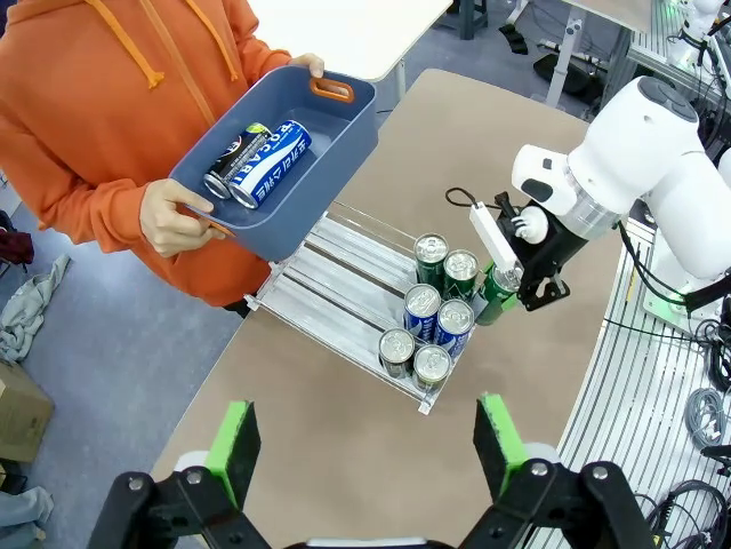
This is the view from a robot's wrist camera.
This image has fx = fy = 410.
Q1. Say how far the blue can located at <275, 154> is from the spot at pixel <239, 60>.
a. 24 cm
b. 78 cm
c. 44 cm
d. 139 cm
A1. a. 24 cm

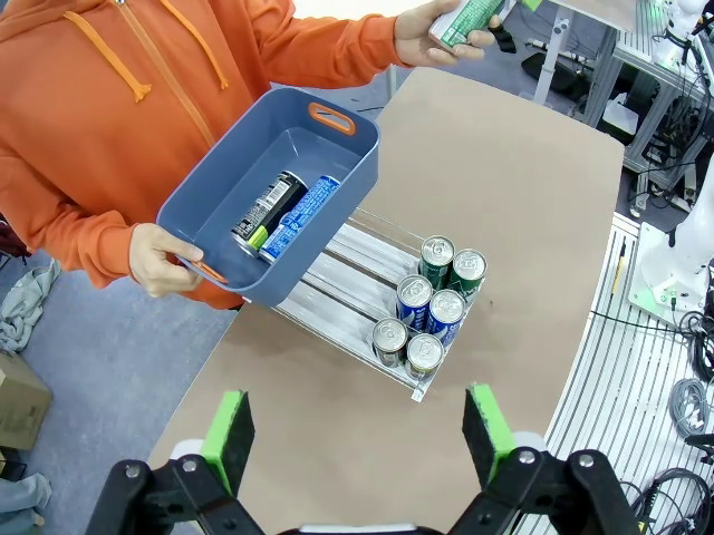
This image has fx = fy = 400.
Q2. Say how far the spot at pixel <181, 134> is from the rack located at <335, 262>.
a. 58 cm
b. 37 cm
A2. b. 37 cm

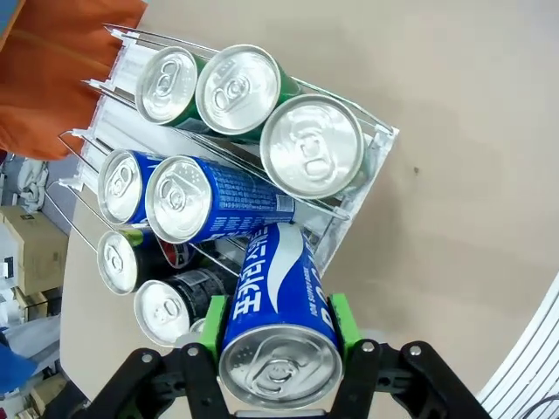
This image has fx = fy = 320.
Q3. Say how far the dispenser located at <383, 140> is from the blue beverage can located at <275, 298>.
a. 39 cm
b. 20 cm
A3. b. 20 cm

